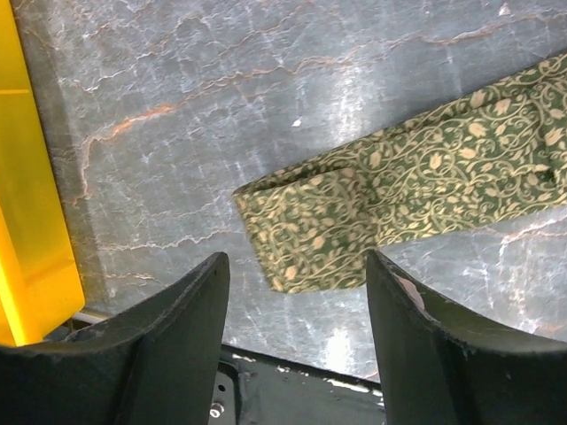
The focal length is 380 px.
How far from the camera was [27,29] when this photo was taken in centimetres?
25.5

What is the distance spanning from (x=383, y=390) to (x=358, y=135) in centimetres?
12.4

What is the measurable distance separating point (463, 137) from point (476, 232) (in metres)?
0.053

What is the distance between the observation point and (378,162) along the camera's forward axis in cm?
18.6

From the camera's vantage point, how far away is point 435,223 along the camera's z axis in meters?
0.190

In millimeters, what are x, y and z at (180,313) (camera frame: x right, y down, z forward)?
(-24, 23, 89)

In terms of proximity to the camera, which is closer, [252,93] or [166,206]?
[252,93]

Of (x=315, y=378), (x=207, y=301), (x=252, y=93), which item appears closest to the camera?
(x=207, y=301)

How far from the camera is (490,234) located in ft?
0.615

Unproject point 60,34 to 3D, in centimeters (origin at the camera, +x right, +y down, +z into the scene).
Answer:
(-14.1, -11.2, 24.7)

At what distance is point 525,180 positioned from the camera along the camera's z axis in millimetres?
169

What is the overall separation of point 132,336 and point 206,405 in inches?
2.14

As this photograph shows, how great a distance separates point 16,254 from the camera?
0.256m

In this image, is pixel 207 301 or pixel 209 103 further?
pixel 209 103

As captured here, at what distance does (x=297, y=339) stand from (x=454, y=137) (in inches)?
6.37

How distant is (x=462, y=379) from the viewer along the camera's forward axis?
60 mm

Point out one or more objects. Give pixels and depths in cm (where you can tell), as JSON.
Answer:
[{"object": "black rail", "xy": [292, 390], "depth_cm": 26.9}, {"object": "yellow tray", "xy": [26, 177], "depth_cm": 26.5}, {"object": "olive-gold tie", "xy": [469, 169]}, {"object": "table", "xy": [185, 88], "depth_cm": 22.6}]

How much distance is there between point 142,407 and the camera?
2.69 inches
